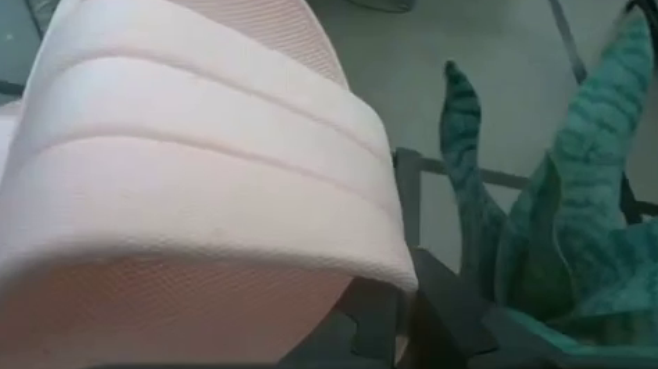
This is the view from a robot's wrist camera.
What distance separates the broad strap at pixel (383,268) from the surface at (586,70)? Write missing for anything that's not in the picture.
259 cm
